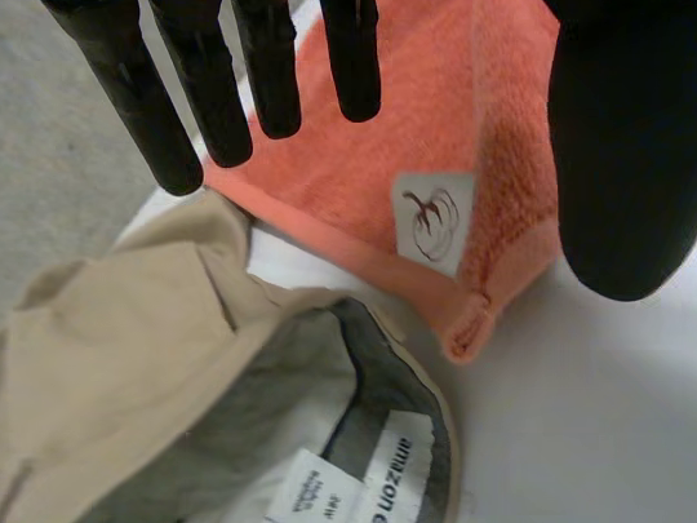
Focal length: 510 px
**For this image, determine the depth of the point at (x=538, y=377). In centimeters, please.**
roughly 14.2 centimeters

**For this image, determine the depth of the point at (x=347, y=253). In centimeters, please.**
roughly 23.7 centimeters

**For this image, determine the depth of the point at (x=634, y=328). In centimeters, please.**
roughly 13.2 centimeters

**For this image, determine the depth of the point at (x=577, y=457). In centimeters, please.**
roughly 12.3 centimeters

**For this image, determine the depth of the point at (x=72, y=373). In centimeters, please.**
roughly 24.0 centimeters

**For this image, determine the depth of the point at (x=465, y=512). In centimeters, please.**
roughly 13.3 centimeters

